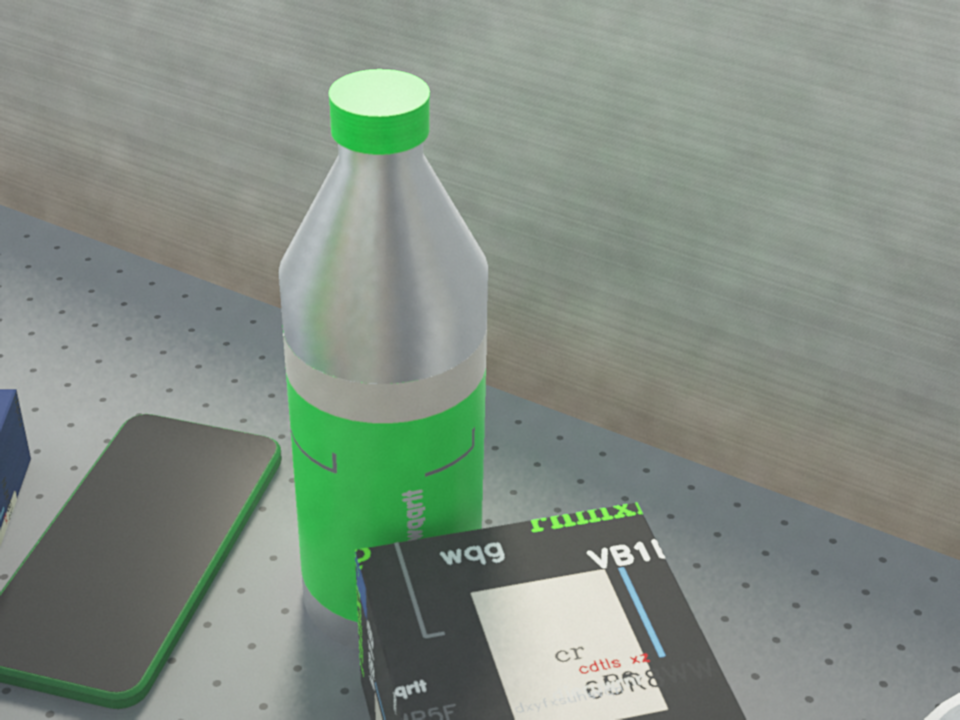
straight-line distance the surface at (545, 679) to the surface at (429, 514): 0.082 meters.
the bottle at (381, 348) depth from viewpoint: 0.471 meters.
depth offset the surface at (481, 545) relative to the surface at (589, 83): -0.148 meters.
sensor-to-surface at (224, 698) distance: 0.537 meters.
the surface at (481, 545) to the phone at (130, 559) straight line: 0.154 meters.
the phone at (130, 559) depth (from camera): 0.580 meters.
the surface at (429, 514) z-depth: 0.518 meters.
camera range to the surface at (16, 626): 0.551 meters.
